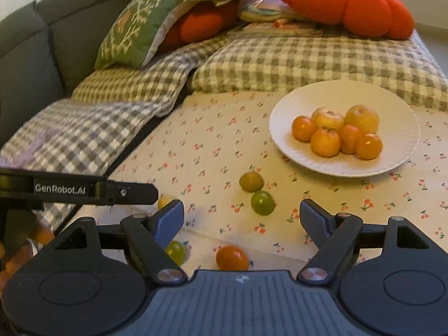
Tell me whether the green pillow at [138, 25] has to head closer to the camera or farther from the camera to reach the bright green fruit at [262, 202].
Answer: closer
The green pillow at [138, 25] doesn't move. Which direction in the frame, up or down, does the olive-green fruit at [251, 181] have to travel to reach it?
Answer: up
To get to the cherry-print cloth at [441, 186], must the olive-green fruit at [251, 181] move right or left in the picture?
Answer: right
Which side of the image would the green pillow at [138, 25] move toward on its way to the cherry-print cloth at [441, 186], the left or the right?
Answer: right
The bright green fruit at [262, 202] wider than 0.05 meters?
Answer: no
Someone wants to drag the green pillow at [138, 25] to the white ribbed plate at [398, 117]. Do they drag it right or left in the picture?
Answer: right
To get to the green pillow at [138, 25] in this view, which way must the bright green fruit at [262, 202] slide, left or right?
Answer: left
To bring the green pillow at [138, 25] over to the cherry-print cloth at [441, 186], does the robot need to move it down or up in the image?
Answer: down
